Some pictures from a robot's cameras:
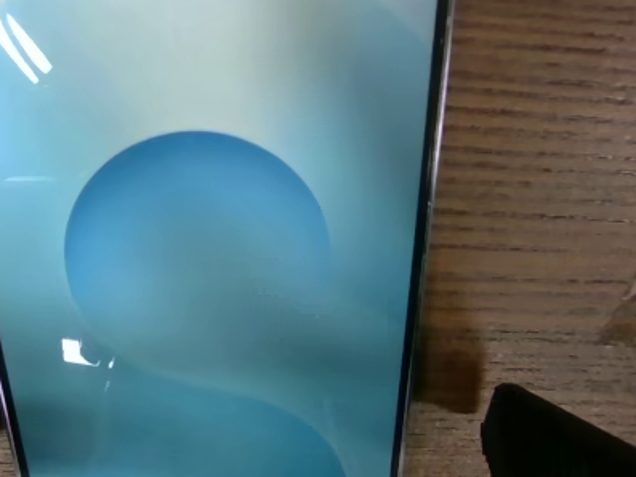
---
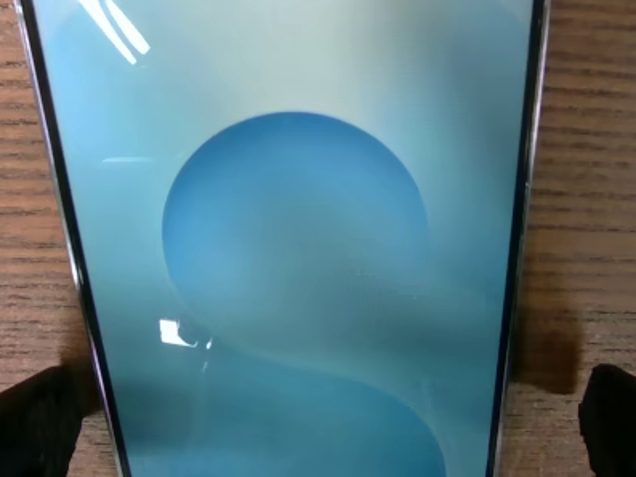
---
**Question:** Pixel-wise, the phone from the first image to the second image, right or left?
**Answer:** right

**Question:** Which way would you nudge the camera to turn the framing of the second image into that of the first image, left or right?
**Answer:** right

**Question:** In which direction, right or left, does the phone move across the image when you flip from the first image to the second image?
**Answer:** right

